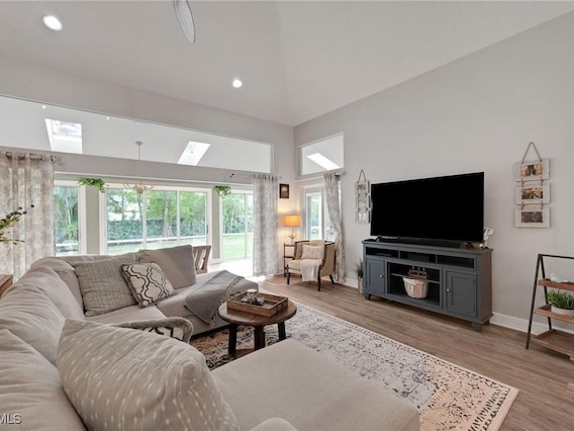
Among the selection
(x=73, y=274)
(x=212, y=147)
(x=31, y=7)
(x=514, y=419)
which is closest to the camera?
(x=514, y=419)

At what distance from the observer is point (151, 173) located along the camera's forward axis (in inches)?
167

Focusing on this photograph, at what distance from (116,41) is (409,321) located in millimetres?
5252

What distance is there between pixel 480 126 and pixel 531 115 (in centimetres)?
46

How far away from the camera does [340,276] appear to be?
4951mm

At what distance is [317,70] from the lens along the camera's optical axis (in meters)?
4.32

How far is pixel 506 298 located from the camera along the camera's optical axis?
3218mm

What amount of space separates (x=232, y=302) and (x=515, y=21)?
430 cm

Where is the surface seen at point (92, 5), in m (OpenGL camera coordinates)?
(-2.29, 2.46, -2.91)

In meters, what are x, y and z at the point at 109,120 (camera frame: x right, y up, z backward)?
(-2.81, 1.49, -3.93)

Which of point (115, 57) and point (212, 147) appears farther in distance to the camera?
point (212, 147)

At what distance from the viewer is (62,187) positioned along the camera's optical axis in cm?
530

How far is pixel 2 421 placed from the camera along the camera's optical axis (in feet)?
1.61

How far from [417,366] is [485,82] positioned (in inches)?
135

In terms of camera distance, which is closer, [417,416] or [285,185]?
[417,416]

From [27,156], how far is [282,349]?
412 cm

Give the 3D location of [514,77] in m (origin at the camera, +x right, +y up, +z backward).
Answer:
(2.64, 1.61, -3.14)

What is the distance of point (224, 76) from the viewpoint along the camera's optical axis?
4246 mm

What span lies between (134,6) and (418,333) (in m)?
5.06

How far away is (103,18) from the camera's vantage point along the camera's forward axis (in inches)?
120

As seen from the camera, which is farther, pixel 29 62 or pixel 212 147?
pixel 212 147

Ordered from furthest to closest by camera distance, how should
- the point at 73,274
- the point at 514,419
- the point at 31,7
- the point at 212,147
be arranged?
the point at 212,147, the point at 31,7, the point at 73,274, the point at 514,419

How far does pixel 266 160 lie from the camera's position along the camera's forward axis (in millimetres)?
5745
